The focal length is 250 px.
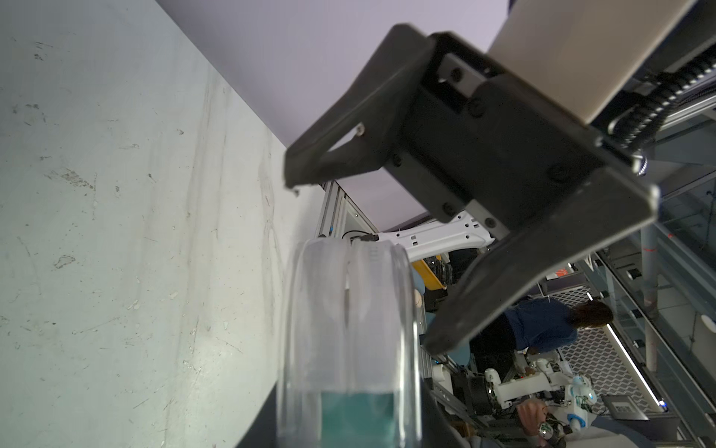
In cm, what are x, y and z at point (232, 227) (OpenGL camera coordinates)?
(-19.1, -0.9, -40.4)

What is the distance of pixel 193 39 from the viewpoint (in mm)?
532

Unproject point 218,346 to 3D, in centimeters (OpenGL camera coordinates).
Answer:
(-16.9, -14.8, -31.9)

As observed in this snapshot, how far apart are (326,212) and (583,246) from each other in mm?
588

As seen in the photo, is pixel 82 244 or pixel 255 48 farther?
pixel 255 48

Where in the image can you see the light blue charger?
[348, 411]

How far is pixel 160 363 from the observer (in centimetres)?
26.7

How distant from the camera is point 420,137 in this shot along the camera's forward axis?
140 mm

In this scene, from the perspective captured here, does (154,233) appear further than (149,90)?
No

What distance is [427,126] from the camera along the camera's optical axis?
0.134m

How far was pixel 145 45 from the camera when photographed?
40.0cm

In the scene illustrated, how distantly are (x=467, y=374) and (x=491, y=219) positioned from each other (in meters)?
1.048

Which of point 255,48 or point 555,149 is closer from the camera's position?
point 555,149

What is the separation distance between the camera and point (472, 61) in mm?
118

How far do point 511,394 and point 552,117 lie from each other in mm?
1059

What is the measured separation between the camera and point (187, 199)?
0.360 m

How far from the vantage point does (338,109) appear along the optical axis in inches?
3.79

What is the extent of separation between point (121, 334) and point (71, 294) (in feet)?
0.180
